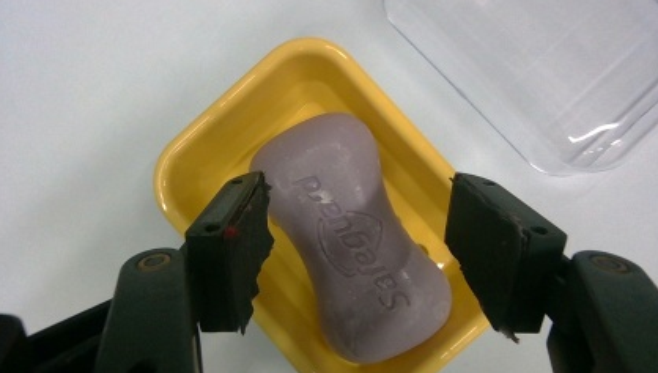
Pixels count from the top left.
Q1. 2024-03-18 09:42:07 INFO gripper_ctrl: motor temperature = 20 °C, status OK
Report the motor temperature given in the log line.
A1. 20 °C

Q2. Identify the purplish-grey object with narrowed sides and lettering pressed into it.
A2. It is a bar of soap.

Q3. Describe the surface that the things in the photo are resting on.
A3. They are resting on a plain, smooth white surface.

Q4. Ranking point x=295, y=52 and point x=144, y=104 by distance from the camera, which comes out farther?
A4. point x=144, y=104

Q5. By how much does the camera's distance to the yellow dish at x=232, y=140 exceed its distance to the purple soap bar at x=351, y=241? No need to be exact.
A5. roughly 1 inch

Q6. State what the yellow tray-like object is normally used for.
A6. Holding a bar of soap

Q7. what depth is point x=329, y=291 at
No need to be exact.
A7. roughly 5 inches

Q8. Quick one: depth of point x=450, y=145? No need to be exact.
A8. roughly 6 inches

